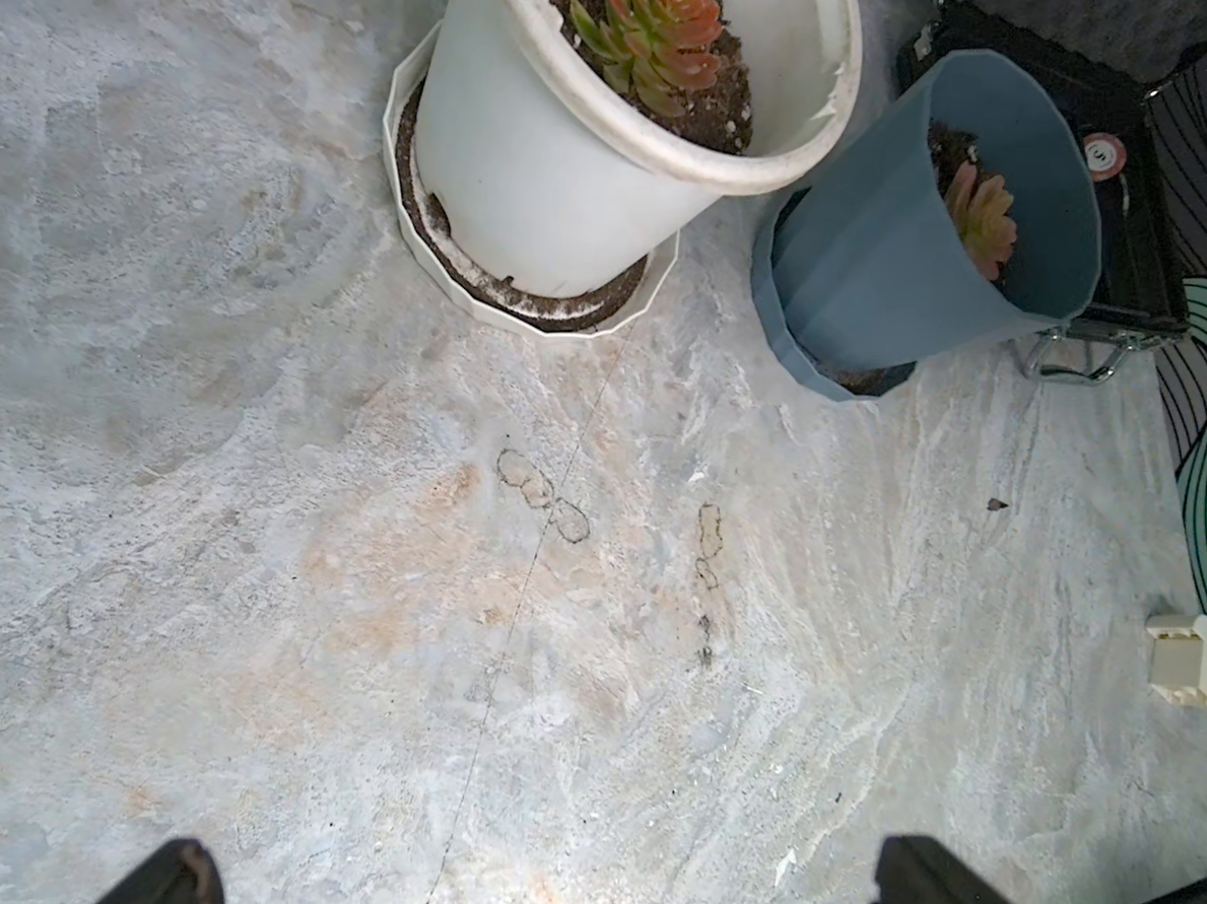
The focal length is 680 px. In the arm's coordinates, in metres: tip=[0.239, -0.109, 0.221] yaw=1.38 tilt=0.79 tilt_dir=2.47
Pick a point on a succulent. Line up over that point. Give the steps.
Succulent: at (659, 30)
Spot straight below the gripper: (336, 715)
Gap right in the picture ~ 0.092 m
Gap up in the picture ~ 0.247 m
Picture right, in the arm's axes = (cos(yaw), sin(yaw)) = (cos(1.38), sin(1.38)) = (0.190, 0.982)
Picture up, in the arm's axes = (-sin(yaw), cos(yaw)) = (-0.982, 0.190)
Move = gap right * picture right + gap up * picture up = 0.092 * (0.190, 0.982) + 0.247 * (-0.982, 0.190) = (-0.225, 0.137) m
New position = tip + move = (0.239, -0.109) + (-0.225, 0.137) = (0.014, 0.028) m
Distance to move = sqrt((-0.225)**2 + 0.137**2) = 0.263 m
Lined up before the move (within 0.02 m)? 0.263 >= 0.02, so no
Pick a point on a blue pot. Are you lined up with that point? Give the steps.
Blue pot: at (882, 288)
Spot straight below the gripper: (336, 715)
Gap right in the picture ~ 0.255 m
Gap up in the picture ~ 0.195 m
Picture right, in the arm's axes = (cos(yaw), sin(yaw)) = (cos(1.38), sin(1.38)) = (0.190, 0.982)
Picture up, in the arm's axes = (-sin(yaw), cos(yaw)) = (-0.982, 0.190)
Move = gap right * picture right + gap up * picture up = 0.255 * (0.190, 0.982) + 0.195 * (-0.982, 0.190) = (-0.143, 0.287) m
New position = tip + move = (0.239, -0.109) + (-0.143, 0.287) = (0.096, 0.178) m
Distance to move = sqrt((-0.143)**2 + 0.287**2) = 0.321 m
Lined up (within 0.02 m)? 0.321 >= 0.02, so no
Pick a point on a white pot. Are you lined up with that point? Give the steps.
White pot: at (564, 183)
Spot straight below the gripper: (336, 715)
Gap right in the picture ~ 0.060 m
Gap up in the picture ~ 0.187 m
Picture right, in the arm's axes = (cos(yaw), sin(yaw)) = (cos(1.38), sin(1.38)) = (0.190, 0.982)
Picture up, in the arm's axes = (-sin(yaw), cos(yaw)) = (-0.982, 0.190)
Move = gap right * picture right + gap up * picture up = 0.060 * (0.190, 0.982) + 0.187 * (-0.982, 0.190) = (-0.172, 0.094) m
New position = tip + move = (0.239, -0.109) + (-0.172, 0.094) = (0.067, -0.015) m
Distance to move = sqrt((-0.172)**2 + 0.094**2) = 0.196 m
Lined up (within 0.02 m)? 0.196 >= 0.02, so no
